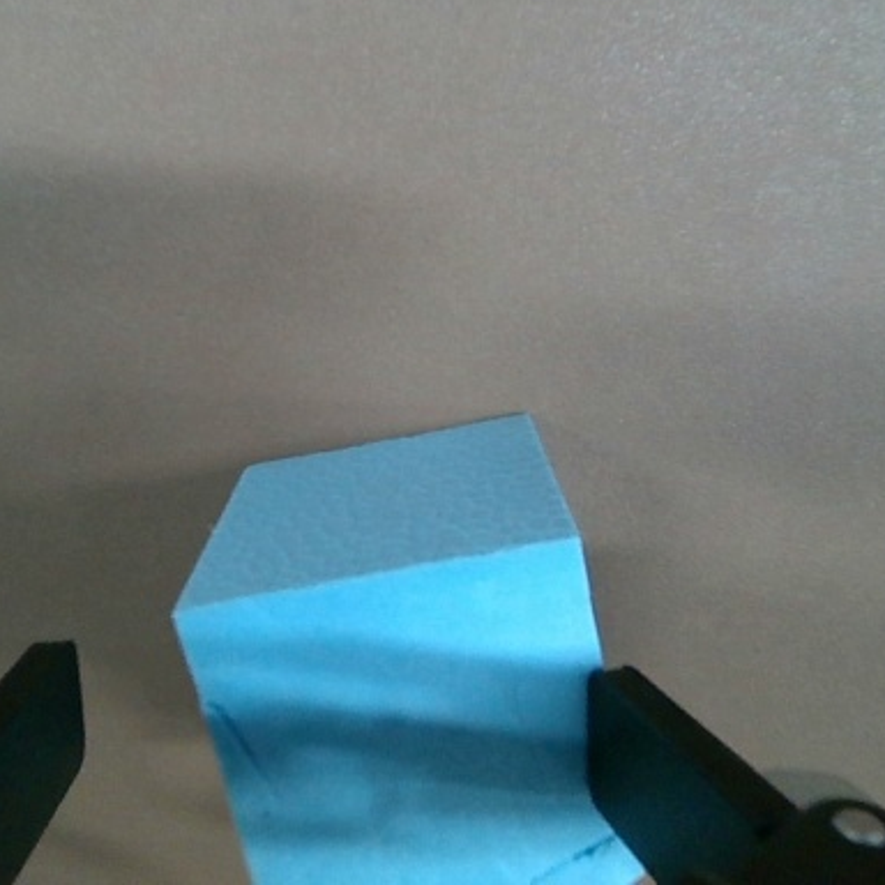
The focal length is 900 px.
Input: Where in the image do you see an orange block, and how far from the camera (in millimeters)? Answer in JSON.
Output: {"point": null, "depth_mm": null}
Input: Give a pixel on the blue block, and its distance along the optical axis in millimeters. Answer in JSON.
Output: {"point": [399, 676], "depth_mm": 131}
